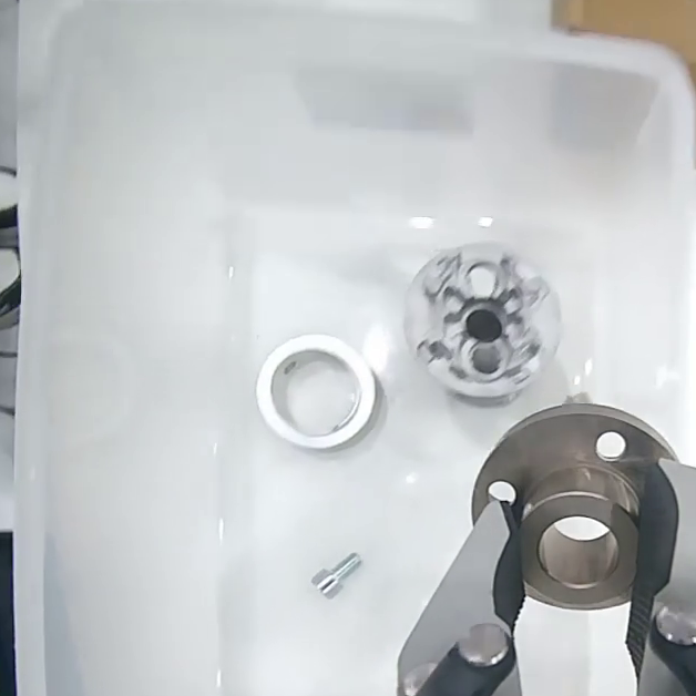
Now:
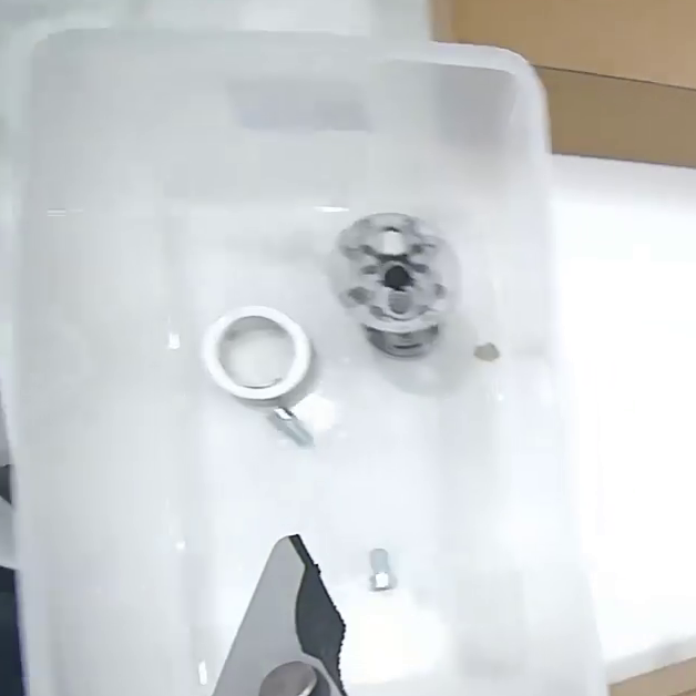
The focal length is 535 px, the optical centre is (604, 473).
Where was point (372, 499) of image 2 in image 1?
[431, 570]
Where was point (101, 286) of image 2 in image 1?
[150, 298]
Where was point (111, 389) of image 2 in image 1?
[154, 419]
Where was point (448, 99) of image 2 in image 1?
[571, 107]
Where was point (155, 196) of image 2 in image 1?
[218, 193]
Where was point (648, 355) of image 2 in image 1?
out of view
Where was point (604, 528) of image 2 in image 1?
hidden
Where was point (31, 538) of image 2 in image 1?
[39, 627]
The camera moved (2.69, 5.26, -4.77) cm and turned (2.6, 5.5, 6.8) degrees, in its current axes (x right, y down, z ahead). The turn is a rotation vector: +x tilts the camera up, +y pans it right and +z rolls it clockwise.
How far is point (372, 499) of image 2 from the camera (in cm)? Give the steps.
Match in image 1: (431, 570)
Lens distortion: small
Without the rotation = (431, 570) rotated by (-2.6, -5.5, -6.8) degrees = (385, 623)
Disparity in y = 623 - 499 = 124 px
Pixels from centre = 623 - 473 = 150 px
Depth = (focal length × move down - pixels from centre × move ahead) / disparity = (535 × 5.26 - 150 × (-4.77)) / 124 = (2814.1 - (-715.5)) / 124 = 3529.6 / 124 = 28.5 cm
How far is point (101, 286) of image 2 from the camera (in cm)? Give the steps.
Match in image 1: (150, 298)
Lens distortion: too large to triangulate
Depth ≈ 25.1 cm
